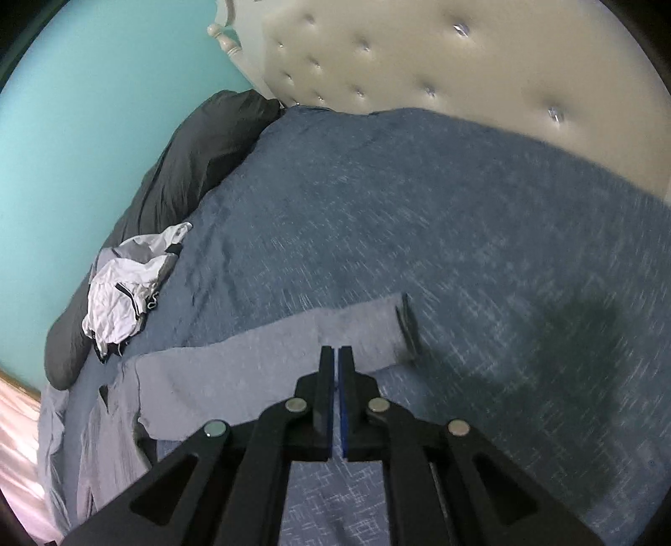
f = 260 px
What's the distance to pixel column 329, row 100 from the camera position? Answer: 51.1 centimeters.
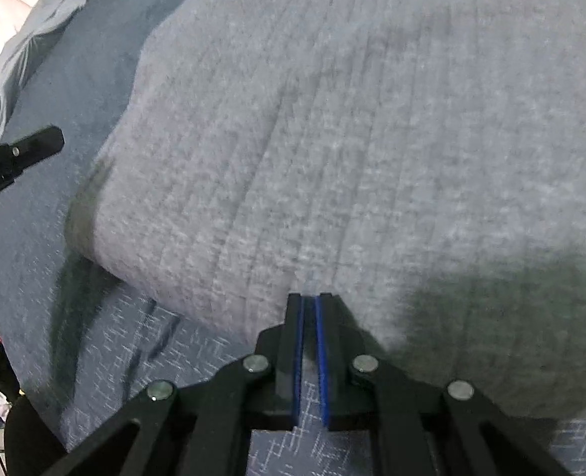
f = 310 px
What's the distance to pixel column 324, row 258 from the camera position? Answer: 11.9 centimeters.
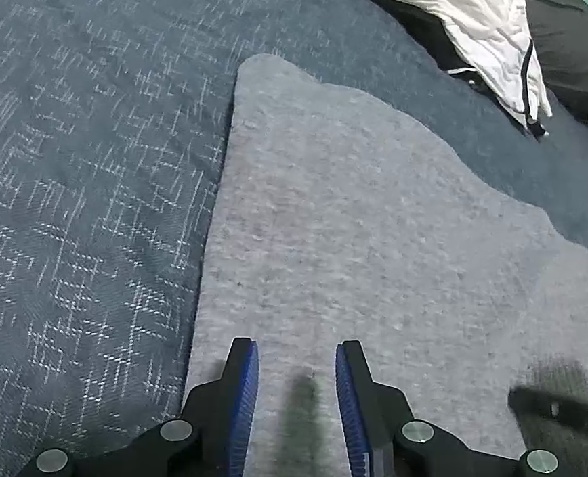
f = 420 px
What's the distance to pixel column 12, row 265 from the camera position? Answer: 14.1 centimeters.
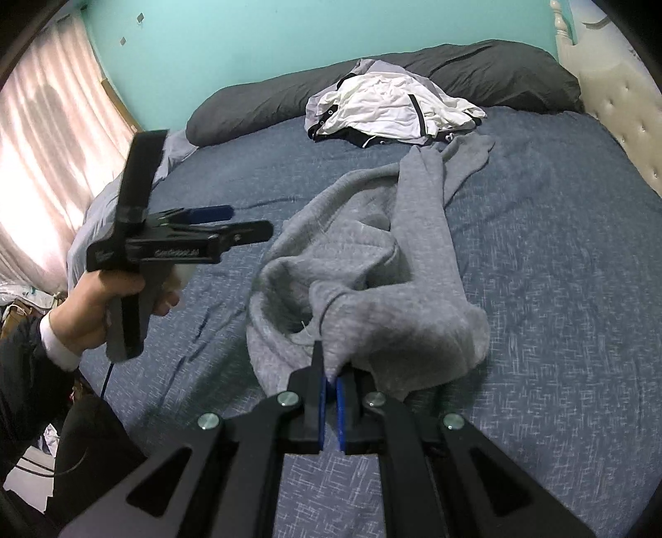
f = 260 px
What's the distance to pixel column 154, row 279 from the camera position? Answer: 17.6 centimeters.
